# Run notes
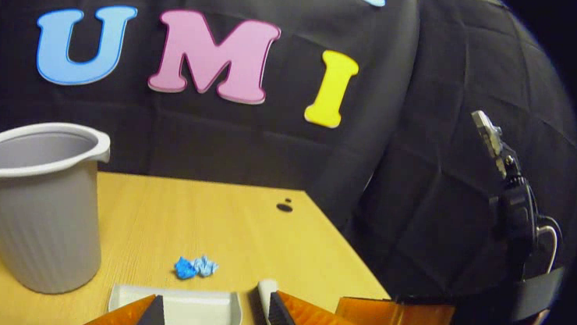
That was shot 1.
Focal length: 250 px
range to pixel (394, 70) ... 751 mm
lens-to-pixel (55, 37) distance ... 301 mm
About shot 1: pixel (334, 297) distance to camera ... 369 mm
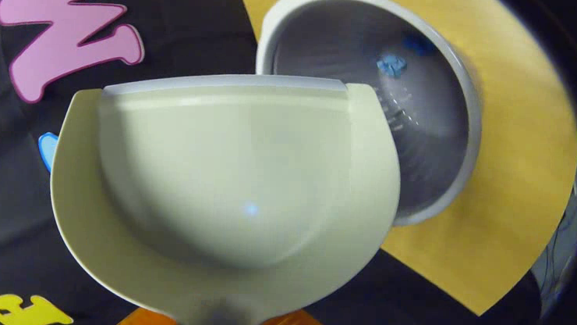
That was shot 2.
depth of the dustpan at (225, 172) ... 124 mm
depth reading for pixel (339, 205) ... 135 mm
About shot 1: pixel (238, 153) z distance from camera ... 629 mm
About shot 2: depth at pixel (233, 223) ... 125 mm
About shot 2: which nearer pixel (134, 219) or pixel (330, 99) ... pixel (134, 219)
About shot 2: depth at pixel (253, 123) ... 128 mm
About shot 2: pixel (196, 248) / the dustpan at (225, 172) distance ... 50 mm
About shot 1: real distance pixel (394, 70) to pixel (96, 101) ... 890 mm
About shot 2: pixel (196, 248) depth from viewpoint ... 119 mm
